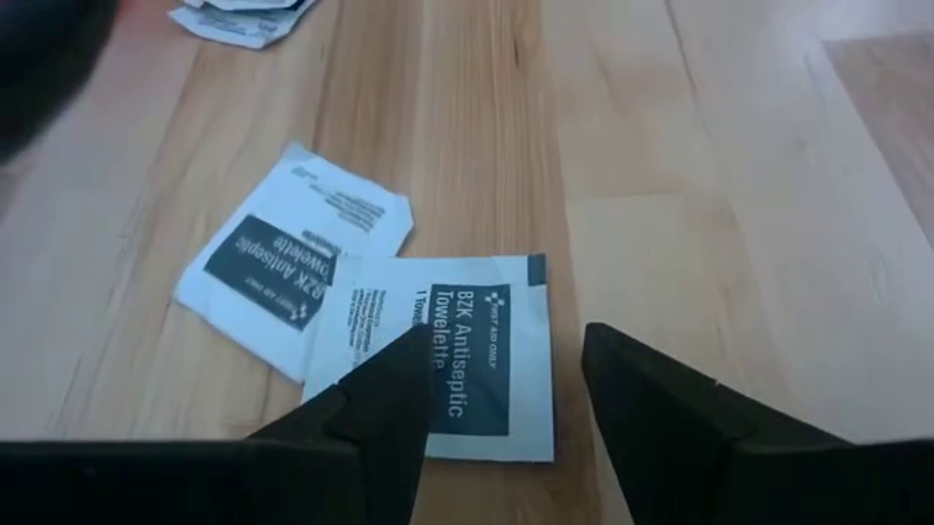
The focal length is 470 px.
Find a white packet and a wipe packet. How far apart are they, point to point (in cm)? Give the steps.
White packet: pixel (315, 213), depth ≈ 13.5 cm
Wipe packet: pixel (251, 29), depth ≈ 17.0 cm
Difference across the image ≈ 7.9 cm
Depth difference = 17.0 - 13.5 = 3.5 cm
Straight-line distance = sqrt(difference across the image^2 + depth difference^2) = sqrt(7.9^2 + 3.5^2) = 8.6 cm
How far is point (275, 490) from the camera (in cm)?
3.7
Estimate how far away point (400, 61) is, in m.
0.159
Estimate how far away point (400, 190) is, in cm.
13.7
